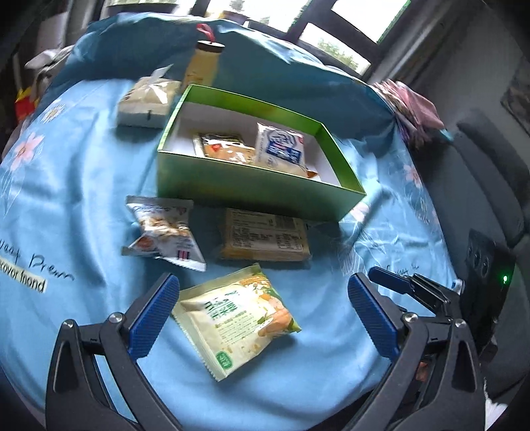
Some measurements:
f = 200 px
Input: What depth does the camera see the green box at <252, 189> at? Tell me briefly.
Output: In camera coordinates, the green box at <252, 189> has a depth of 0.222 metres.
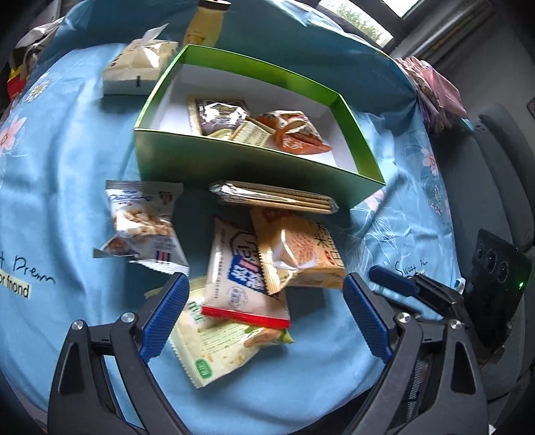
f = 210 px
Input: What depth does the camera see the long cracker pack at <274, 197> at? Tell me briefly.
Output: In camera coordinates, the long cracker pack at <274, 197> has a depth of 0.164 metres.
